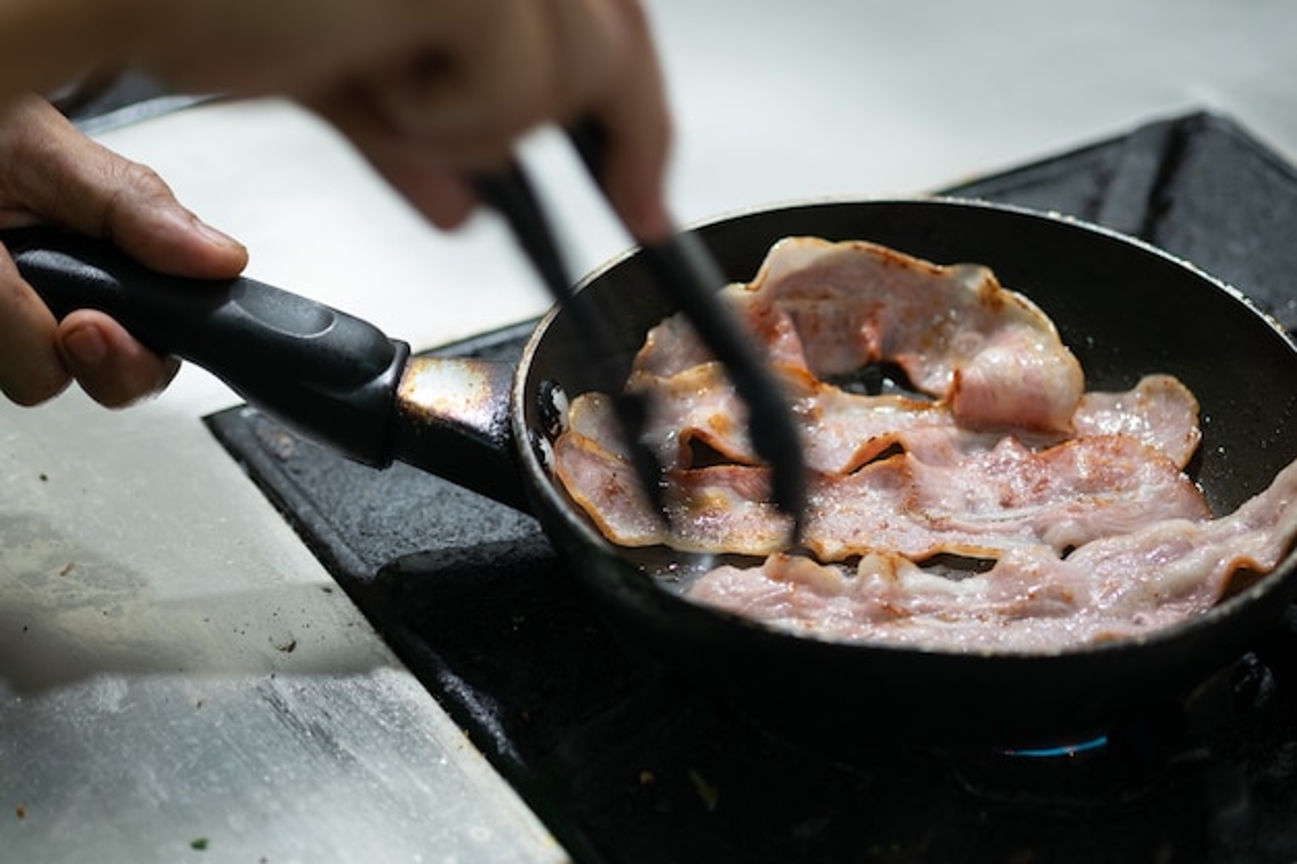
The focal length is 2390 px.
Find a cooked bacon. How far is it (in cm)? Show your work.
Position in the image: (891, 500)
Endpoints: (581, 506), (1202, 500)
Apparent size = √((1202 − 581)² + (506 − 500)²) = 621 px
Physical size ≈ 16.5 cm
Depth = focal length × physical size ÷ apparent size = 2390 × 16.5 ÷ 621 = 63.5 cm
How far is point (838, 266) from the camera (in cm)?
68.4
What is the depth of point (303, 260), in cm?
78.2
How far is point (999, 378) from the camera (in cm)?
65.9
